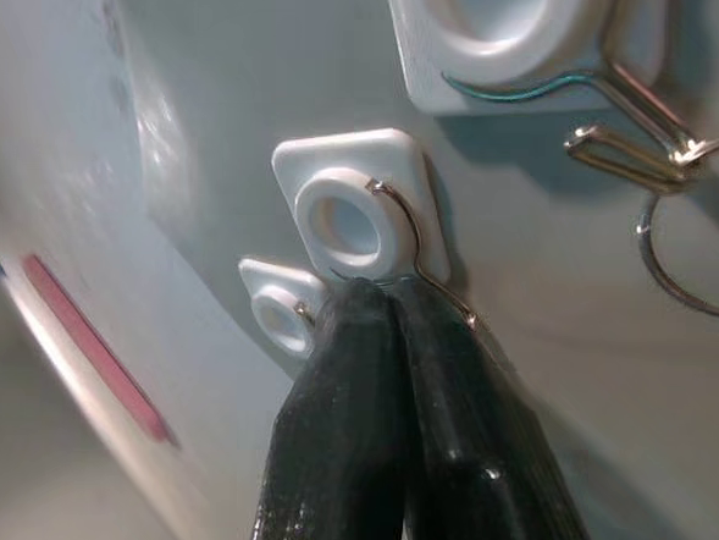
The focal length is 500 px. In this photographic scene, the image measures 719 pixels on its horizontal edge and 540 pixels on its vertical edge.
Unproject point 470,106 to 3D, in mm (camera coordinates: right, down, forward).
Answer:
(18, -26, 80)

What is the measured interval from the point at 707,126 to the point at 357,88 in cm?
6.2

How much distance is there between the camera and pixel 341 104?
0.107 metres

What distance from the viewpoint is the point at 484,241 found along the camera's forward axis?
10.0 centimetres

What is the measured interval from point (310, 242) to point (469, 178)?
1.75 inches

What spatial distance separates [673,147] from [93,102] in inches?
9.54

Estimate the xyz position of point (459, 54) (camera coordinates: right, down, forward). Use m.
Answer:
(0.015, -0.031, 0.072)

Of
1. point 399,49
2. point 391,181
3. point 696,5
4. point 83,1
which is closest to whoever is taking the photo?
point 696,5

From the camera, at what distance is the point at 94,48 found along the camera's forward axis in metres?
0.198

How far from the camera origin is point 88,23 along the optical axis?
19.2 cm

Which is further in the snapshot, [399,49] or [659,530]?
[659,530]

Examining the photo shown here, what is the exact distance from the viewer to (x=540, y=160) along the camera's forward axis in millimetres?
81

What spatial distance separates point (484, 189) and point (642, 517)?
0.269 ft

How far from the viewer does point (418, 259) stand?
0.111m

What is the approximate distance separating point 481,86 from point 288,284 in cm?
9.3

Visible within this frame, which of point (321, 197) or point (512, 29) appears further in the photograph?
point (321, 197)

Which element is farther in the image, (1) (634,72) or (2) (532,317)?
(2) (532,317)

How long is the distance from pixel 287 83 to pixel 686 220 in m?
0.085

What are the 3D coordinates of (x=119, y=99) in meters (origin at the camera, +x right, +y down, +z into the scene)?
(-0.101, -0.071, 0.205)

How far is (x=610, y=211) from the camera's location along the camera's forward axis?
77 millimetres

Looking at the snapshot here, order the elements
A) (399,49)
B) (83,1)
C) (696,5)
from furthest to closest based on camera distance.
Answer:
1. (83,1)
2. (399,49)
3. (696,5)

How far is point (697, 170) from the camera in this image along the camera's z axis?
66 millimetres

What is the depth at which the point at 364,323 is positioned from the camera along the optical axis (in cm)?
7.3
